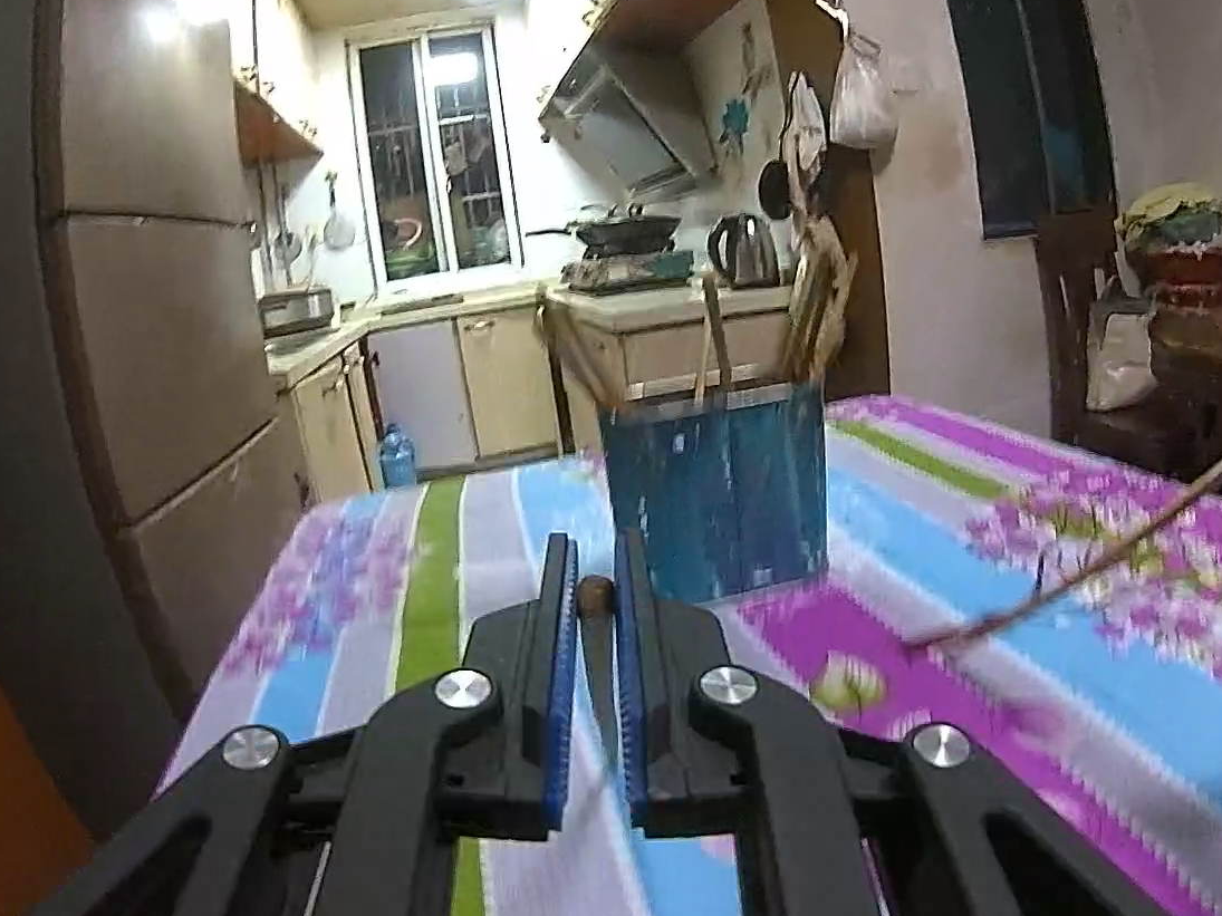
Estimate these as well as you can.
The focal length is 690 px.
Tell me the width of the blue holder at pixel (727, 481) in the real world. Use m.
0.142m, roughly.
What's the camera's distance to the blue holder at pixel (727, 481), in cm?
Somewhere near 41.7cm.
